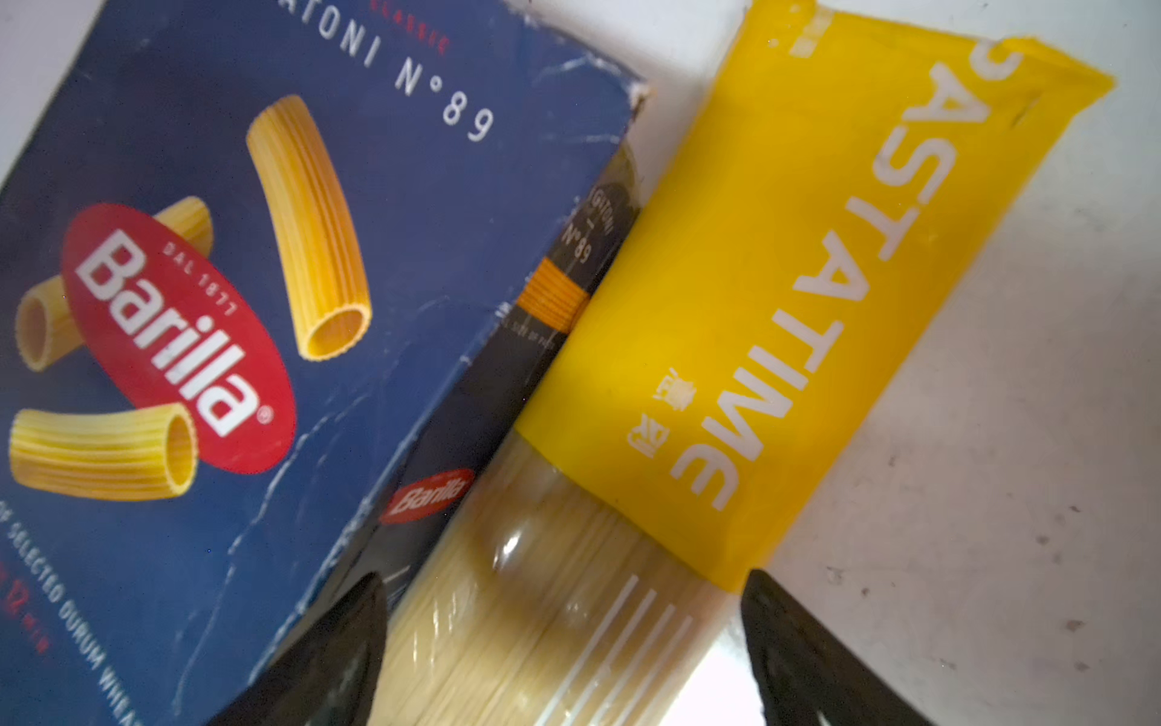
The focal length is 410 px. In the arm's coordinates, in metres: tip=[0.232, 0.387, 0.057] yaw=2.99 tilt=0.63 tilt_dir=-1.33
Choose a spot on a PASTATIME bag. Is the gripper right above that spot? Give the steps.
PASTATIME bag: at (754, 283)
Spot straight below the gripper: (569, 566)
Gap right in the picture ≈ 0.049 m
Gap up in the picture ≈ 0.069 m
Picture right, in the arm's axes = (cos(yaw), sin(yaw)) = (cos(2.99), sin(2.99)) = (-0.989, 0.151)
Picture up, in the arm's axes = (-sin(yaw), cos(yaw)) = (-0.151, -0.989)
Move = gap right × picture right + gap up × picture up = 0.049 × (-0.989, 0.151) + 0.069 × (-0.151, -0.989) = (-0.059, -0.061) m
New position = tip + move = (0.232, 0.387) + (-0.059, -0.061) = (0.173, 0.326) m
Length of the move = √((-0.059)² + (-0.061)²) = 0.085 m
Lined up (within 0.02 m)? 0.085 ≥ 0.02, so no
